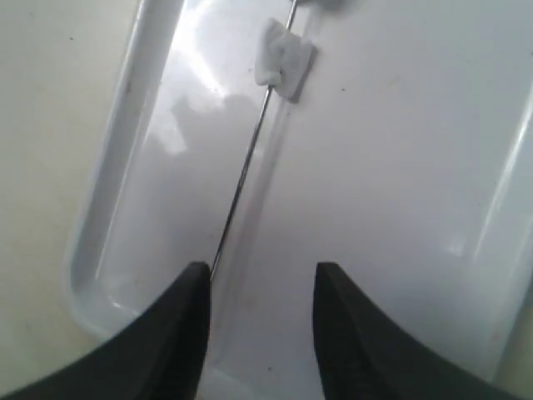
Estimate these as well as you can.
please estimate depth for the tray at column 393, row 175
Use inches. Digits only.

6.5

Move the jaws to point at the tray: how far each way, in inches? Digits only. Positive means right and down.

[2.1, -0.7]

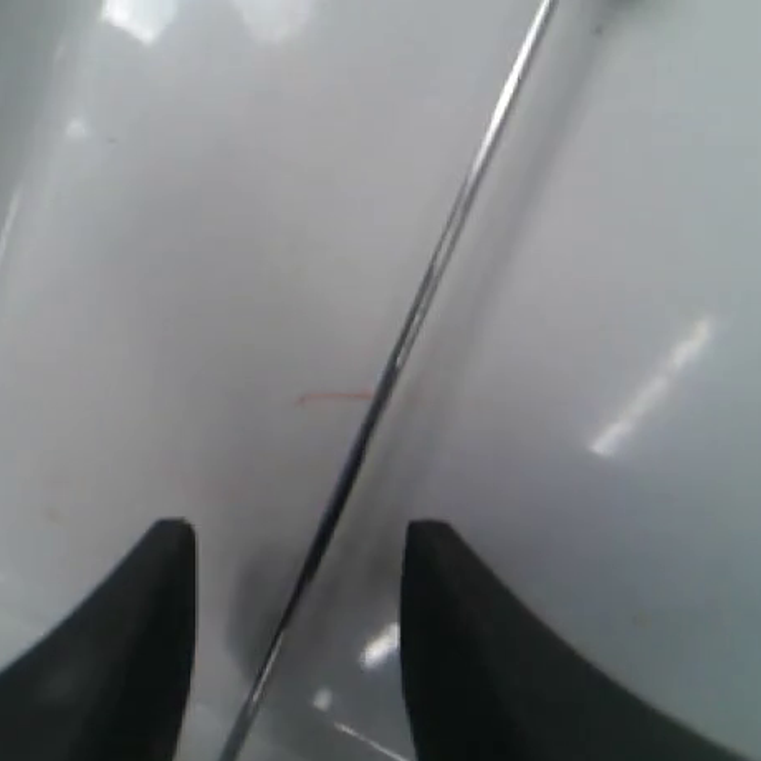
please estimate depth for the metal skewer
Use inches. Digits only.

4.6

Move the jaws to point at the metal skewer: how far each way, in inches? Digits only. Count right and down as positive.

[1.2, -2.8]

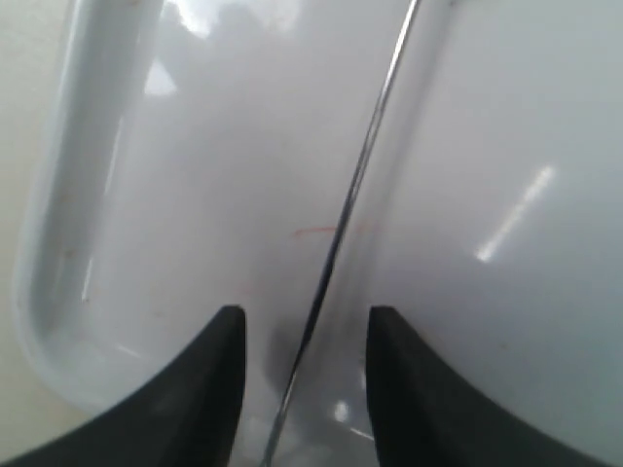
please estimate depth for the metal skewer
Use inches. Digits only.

4.7

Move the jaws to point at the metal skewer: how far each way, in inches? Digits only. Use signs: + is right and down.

[0.8, -2.4]

